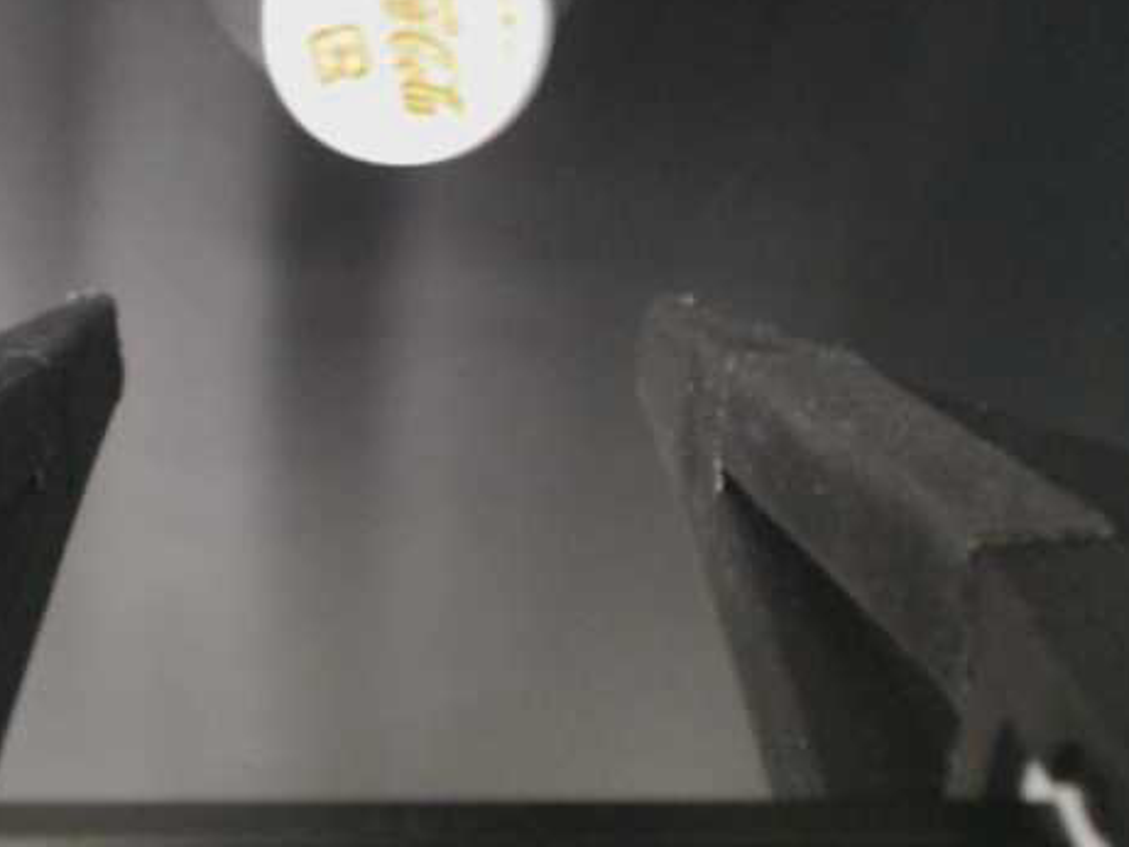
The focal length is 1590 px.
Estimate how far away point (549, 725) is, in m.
0.437
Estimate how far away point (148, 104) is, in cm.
37.5
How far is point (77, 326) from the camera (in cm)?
14.1
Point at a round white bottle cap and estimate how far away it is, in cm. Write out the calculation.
Pixel: (410, 1)
Endpoints: (263, 7), (552, 7)
Apparent size = 552 − 263 = 289 px
True size ≈ 3.2 cm
Distance from the camera = focal length × true size / apparent size = 1590 × 3.2 / 289 = 17.6 cm
